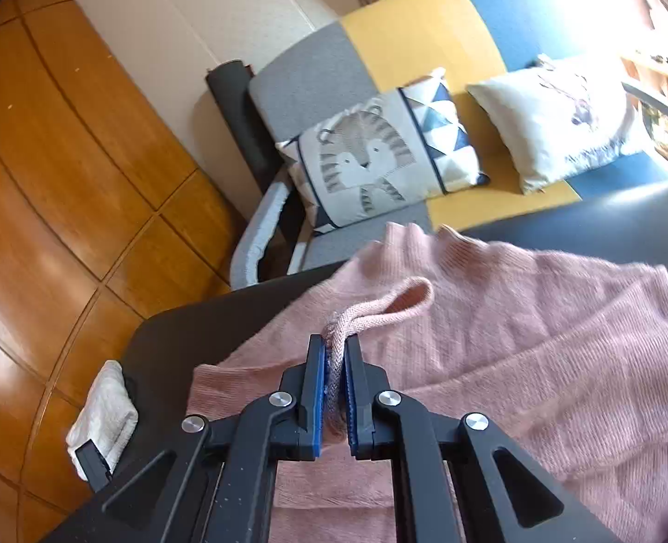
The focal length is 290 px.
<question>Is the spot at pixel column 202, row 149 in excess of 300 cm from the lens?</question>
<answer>No.</answer>
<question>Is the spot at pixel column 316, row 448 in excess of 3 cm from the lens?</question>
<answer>Yes.</answer>
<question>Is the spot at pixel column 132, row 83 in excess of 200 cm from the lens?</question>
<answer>No.</answer>
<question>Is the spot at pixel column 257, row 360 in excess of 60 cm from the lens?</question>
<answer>No.</answer>
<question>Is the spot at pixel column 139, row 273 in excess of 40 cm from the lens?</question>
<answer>Yes.</answer>
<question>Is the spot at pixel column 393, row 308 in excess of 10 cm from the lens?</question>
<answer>Yes.</answer>
